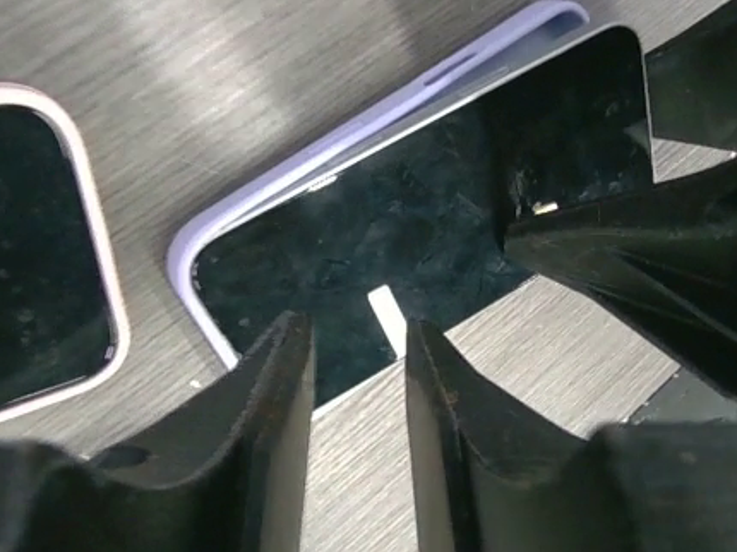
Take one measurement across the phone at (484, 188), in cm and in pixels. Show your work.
True size ≈ 15.2 cm
Endpoints: (225, 347), (645, 90)
Size in pixels = √((645 − 225)² + (347 − 90)²) = 492 px
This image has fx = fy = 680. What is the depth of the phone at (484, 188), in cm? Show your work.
Depth = focal length × true size ÷ size in pixels = 680 × 15.2 ÷ 492 = 21.0 cm
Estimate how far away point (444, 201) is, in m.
0.201
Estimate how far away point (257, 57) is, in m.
0.171
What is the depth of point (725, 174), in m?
0.140
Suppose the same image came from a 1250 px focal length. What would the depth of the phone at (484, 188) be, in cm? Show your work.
Depth = focal length × true size ÷ size in pixels = 1250 × 15.2 ÷ 492 = 38.6 cm
